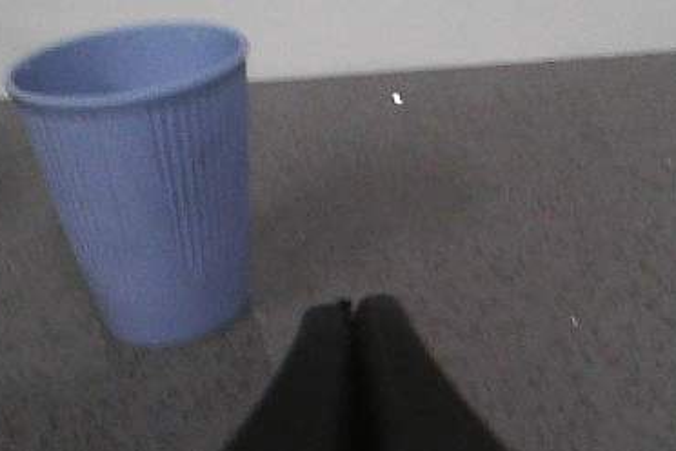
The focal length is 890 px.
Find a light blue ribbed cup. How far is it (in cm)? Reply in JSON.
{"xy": [135, 115], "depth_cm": 28.1}
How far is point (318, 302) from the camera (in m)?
0.359
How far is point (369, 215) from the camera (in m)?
0.427
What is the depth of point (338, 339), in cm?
10.0
